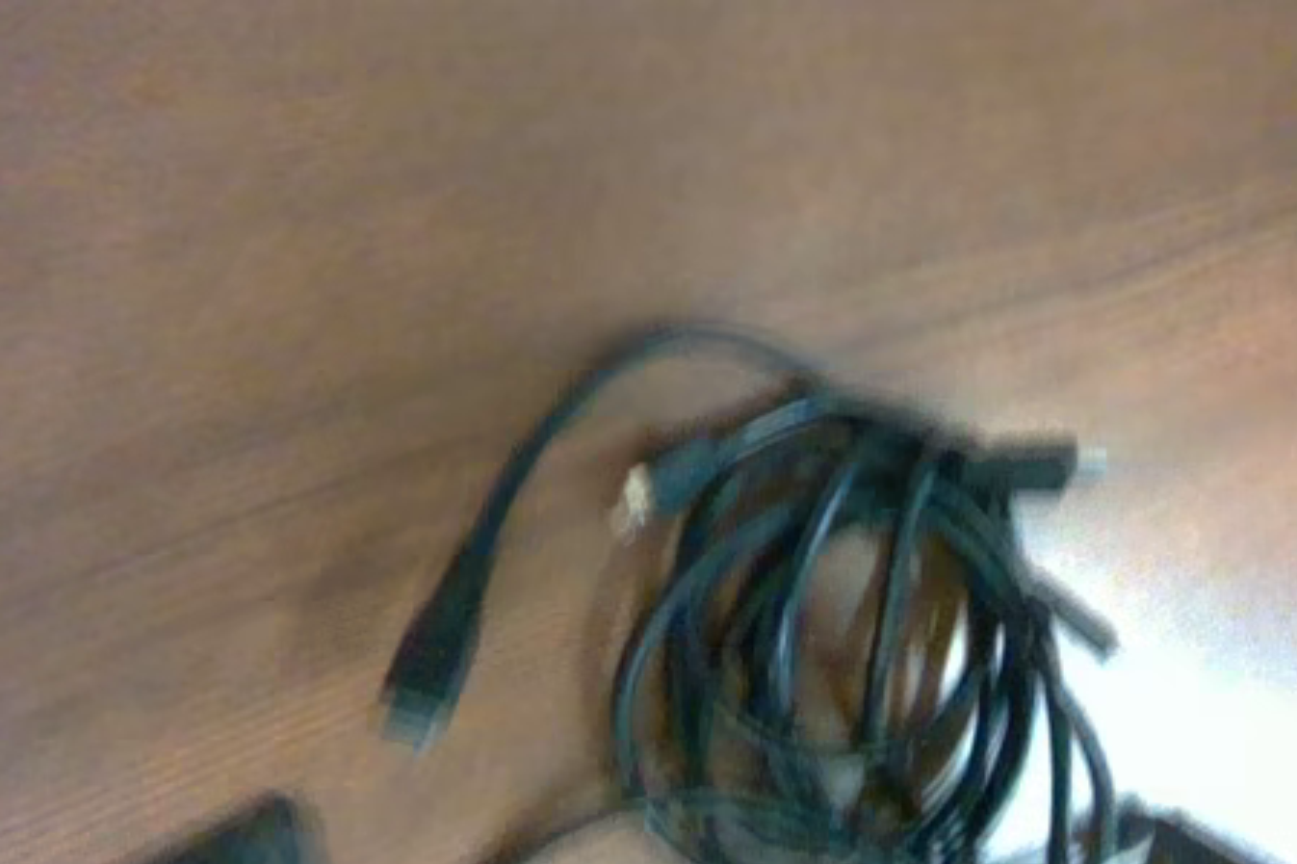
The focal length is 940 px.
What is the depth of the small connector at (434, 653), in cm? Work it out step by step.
Physical span ≈ 4.5 cm
Edges: (401, 737), (476, 549)
Apparent span = √((476 - 401)² + (737 - 549)²) = 202 px
Distance = focal length · physical span / apparent span = 940 · 4.5 / 202 = 20.9 cm
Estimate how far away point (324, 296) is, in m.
0.215
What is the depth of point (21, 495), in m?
0.190
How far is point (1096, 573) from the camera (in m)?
0.309
